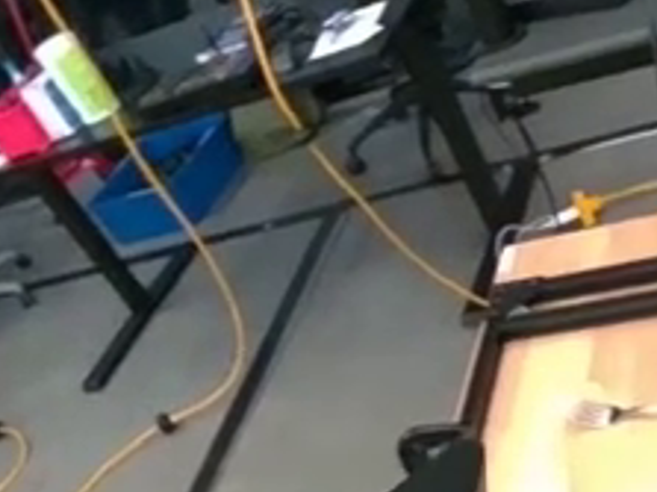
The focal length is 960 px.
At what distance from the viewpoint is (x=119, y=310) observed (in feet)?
12.14

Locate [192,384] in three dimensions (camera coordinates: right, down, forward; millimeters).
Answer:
(-403, 431, 3032)

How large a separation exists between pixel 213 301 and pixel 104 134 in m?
0.93

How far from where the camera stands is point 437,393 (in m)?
2.42

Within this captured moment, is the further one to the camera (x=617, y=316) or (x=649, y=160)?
(x=649, y=160)

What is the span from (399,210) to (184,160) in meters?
1.01

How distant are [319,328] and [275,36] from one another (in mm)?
893

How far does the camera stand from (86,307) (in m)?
3.86

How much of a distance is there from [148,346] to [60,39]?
1.14 meters

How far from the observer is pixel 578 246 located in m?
1.07

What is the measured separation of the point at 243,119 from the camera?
4.18m

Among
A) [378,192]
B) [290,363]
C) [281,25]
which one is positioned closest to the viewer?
[281,25]

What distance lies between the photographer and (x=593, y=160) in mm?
2843

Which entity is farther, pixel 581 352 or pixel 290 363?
pixel 290 363

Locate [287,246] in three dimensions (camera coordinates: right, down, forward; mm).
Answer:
(-132, 5, 3495)

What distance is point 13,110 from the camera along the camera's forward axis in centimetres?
273.6

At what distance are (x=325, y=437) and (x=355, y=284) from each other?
2.177 feet

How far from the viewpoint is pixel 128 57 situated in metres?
2.88

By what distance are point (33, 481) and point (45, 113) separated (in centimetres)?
111.5

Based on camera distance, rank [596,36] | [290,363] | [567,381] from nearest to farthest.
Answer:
[567,381] < [596,36] < [290,363]

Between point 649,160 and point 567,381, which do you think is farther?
point 649,160

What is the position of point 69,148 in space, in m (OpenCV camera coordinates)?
(-0.664, -0.249, 2.695)

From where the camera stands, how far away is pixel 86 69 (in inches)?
103.56
